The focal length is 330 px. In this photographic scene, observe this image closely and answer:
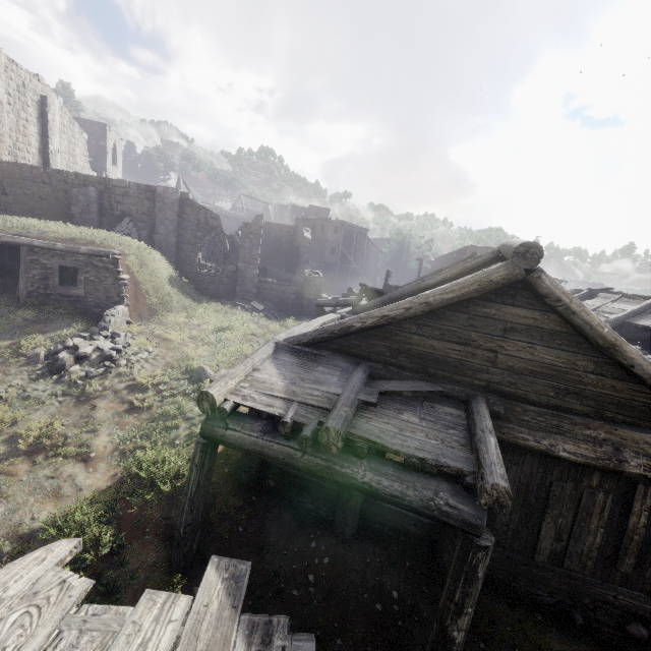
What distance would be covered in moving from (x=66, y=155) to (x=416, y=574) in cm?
3459

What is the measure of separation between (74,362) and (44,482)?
4.49m

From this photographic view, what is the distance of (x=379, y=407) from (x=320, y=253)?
40.2m

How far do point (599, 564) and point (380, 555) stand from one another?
12.8 ft

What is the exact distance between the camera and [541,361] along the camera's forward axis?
581 centimetres

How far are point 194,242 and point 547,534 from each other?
22462mm

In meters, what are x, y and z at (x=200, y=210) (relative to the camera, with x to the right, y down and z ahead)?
(-8.20, -7.60, 21.42)

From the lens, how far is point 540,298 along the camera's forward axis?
551cm

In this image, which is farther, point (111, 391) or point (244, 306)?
point (244, 306)

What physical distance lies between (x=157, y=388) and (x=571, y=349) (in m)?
11.2

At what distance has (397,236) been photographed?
201 ft

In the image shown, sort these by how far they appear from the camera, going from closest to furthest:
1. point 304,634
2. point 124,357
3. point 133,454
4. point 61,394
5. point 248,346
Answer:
point 304,634
point 133,454
point 61,394
point 124,357
point 248,346

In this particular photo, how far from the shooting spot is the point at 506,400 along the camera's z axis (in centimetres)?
615

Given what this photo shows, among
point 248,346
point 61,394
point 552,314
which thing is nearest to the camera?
point 552,314

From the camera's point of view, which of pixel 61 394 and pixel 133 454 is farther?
pixel 61 394

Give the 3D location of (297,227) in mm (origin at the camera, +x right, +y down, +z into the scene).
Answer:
(-3113, -10922, 36219)

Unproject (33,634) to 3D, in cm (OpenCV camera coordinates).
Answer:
(-247, 260, 274)

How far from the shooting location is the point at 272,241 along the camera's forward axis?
41156 millimetres

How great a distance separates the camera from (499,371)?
240 inches

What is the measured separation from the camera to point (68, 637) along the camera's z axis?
111 inches

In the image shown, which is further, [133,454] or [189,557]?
[133,454]

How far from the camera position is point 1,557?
5910 millimetres

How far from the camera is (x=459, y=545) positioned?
180 inches
